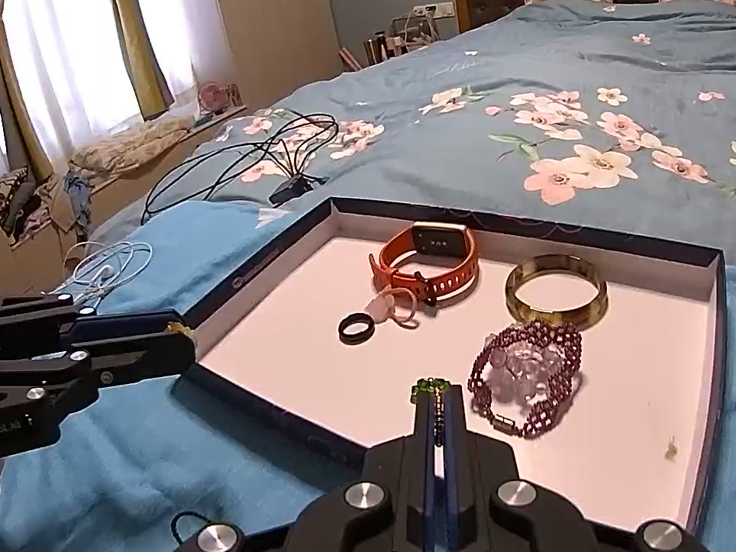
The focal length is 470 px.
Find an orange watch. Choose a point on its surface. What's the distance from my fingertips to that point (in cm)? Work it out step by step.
Where the fingertips would meet: at (437, 418), depth ~ 12.9 cm
Orange watch: at (424, 237), depth ~ 32.9 cm
Forward = object depth - fingertip depth = 32.9 - 12.9 = 20.0 cm
Right of the fingertips ~ -0.8 cm
Down from the fingertips ~ -7.3 cm
Straight-line distance = sqrt(forward**2 + right**2 + down**2) = sqrt(20.0**2 + (-0.8)**2 + (-7.3)**2) = 21.3 cm
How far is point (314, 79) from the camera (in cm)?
267.8
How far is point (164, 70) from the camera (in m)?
2.14
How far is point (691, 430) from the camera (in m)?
0.19
